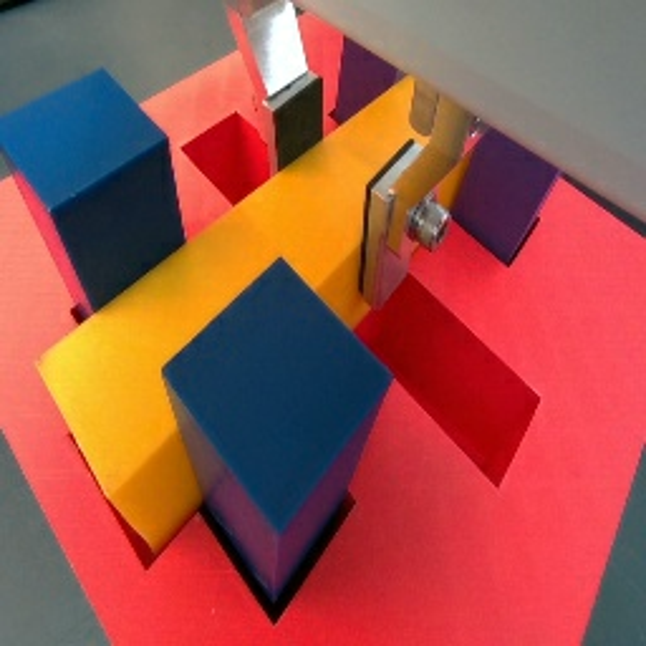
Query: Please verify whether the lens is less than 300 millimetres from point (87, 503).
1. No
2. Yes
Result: 2.
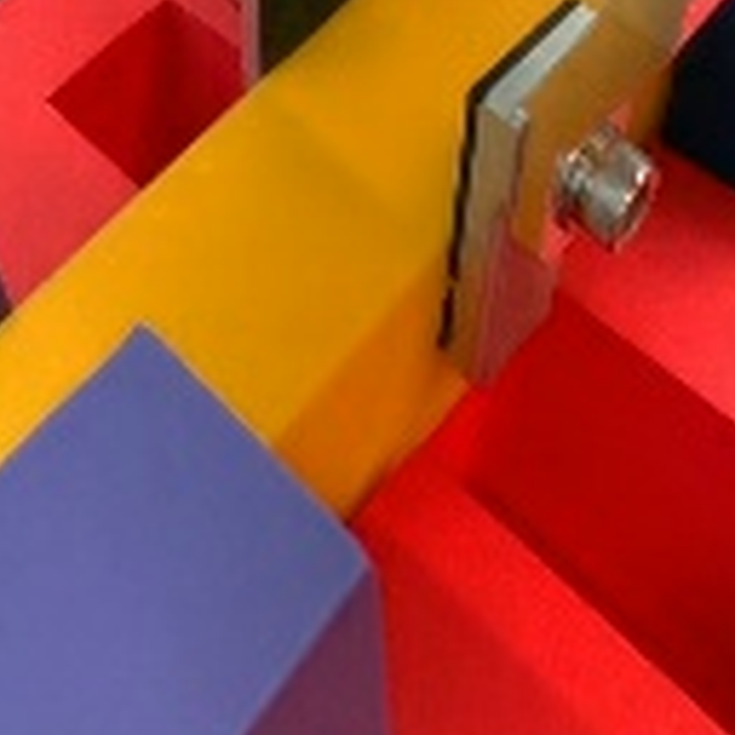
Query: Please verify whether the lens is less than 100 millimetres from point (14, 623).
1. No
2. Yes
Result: 2.
